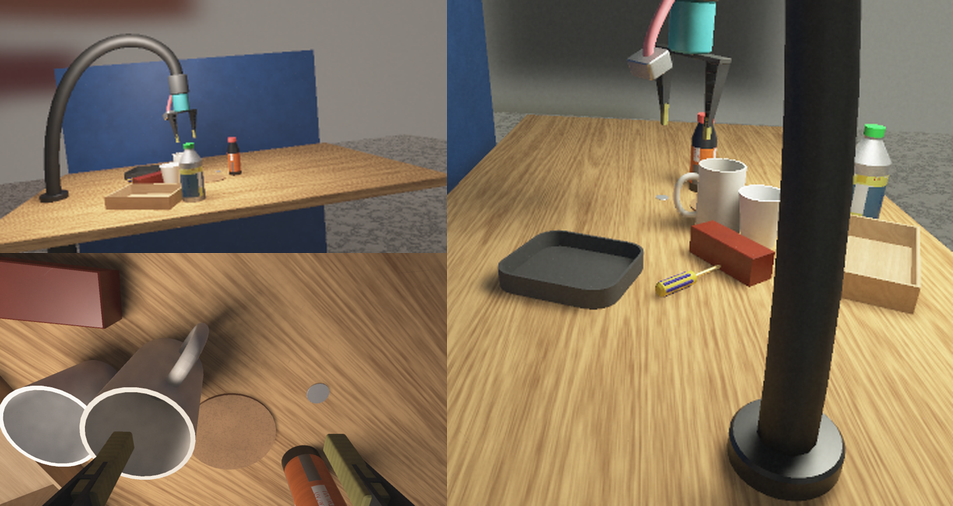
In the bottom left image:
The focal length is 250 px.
The photo places the mug near (150, 412) at a depth of 233 mm.
Looking through the camera, the cup near (53, 414) is about 218 mm away.
Ranking the coaster near (233, 431) and the surface at (17, 394) by depth, the farther comes out as the coaster near (233, 431).
Measured from the camera, the coin near (317, 393) is 258 mm away.
In the real scene, the mug near (150, 412) and the cup near (53, 414) are separated by 82 mm, point to point.
